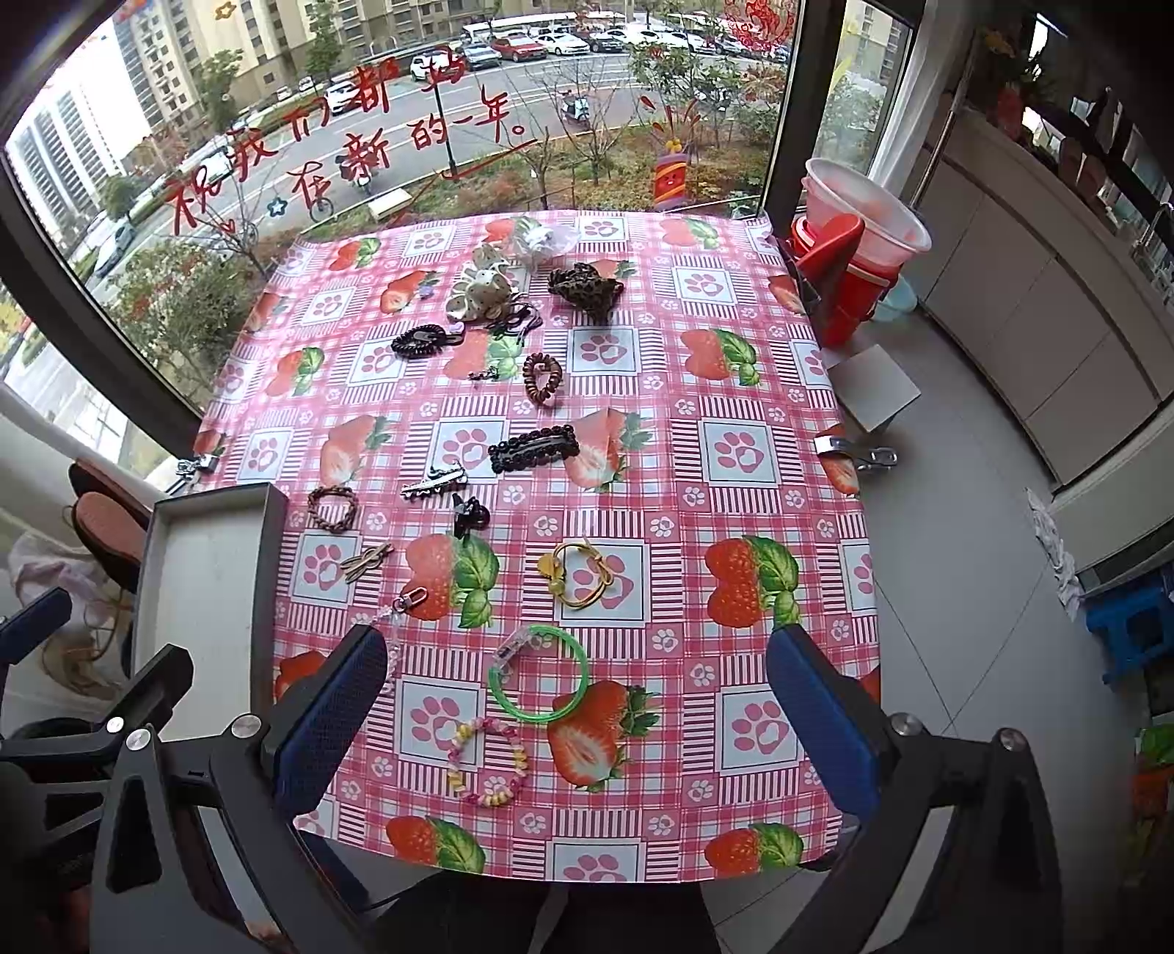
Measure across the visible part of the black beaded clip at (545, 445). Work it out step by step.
Real span ≈ 8.1 cm
Edge pixels: (490, 461), (576, 437)
Span in pixels = √((576 - 490)² + (461 - 437)²) = 89 px
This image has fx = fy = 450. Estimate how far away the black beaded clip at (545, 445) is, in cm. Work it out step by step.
Distance = focal length × real span / span in pixels = 450 × 8.1 / 89 = 41.0 cm
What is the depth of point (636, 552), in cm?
36.8
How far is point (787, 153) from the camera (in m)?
0.920
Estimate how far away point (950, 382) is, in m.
1.119
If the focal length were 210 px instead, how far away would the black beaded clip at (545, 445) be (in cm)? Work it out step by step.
Distance = focal length × real span / span in pixels = 210 × 8.1 / 89 = 19.1 cm
